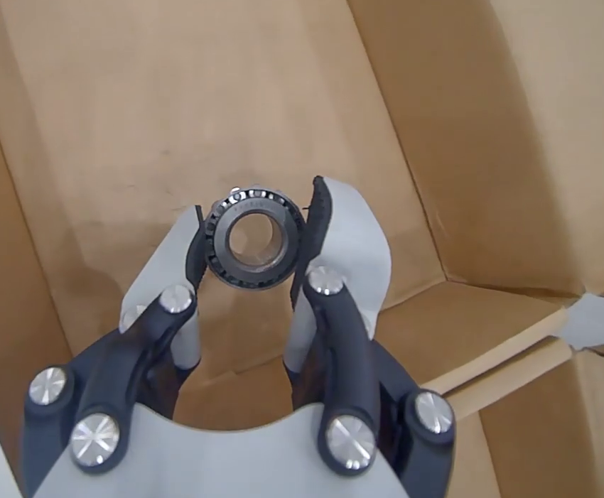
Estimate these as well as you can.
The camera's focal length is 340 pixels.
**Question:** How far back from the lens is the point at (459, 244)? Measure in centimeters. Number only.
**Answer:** 18.1

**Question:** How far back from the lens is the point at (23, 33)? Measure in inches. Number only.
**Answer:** 5.2

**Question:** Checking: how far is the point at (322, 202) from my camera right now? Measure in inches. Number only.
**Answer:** 4.3

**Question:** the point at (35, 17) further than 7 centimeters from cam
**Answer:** Yes

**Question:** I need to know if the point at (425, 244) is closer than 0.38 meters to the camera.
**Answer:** Yes

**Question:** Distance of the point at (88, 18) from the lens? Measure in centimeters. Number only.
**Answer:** 14.0

